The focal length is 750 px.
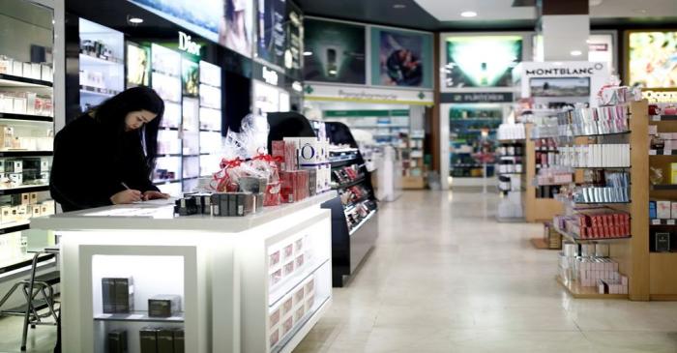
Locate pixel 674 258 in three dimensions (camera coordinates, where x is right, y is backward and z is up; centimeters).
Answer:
(261, -582, -64)

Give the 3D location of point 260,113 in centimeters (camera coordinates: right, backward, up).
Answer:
(-120, -1156, 97)

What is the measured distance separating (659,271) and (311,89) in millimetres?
13590

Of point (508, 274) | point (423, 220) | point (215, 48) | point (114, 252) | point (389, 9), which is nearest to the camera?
point (114, 252)

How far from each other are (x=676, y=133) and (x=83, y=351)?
458cm

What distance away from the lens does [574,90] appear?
39.1ft

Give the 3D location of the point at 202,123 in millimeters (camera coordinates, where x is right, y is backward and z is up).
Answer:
(-1737, -9578, 680)

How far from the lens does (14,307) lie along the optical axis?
5.57m

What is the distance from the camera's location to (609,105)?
6129 mm

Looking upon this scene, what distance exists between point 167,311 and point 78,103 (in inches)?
123

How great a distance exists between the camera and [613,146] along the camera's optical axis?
229 inches

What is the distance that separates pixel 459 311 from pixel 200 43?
16.6 feet

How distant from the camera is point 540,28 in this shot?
42.4 ft

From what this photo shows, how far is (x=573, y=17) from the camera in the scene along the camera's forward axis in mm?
12359

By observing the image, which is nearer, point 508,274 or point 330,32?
point 508,274

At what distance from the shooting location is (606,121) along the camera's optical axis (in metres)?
5.98

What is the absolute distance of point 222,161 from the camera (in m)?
4.01

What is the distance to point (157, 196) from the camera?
429 centimetres

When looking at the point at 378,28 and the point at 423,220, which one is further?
the point at 378,28

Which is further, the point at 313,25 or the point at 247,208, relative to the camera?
the point at 313,25

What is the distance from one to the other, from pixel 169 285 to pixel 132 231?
374mm

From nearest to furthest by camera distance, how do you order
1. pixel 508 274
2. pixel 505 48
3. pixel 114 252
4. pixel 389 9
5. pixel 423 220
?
1. pixel 114 252
2. pixel 508 274
3. pixel 423 220
4. pixel 389 9
5. pixel 505 48

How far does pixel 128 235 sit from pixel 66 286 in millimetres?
366
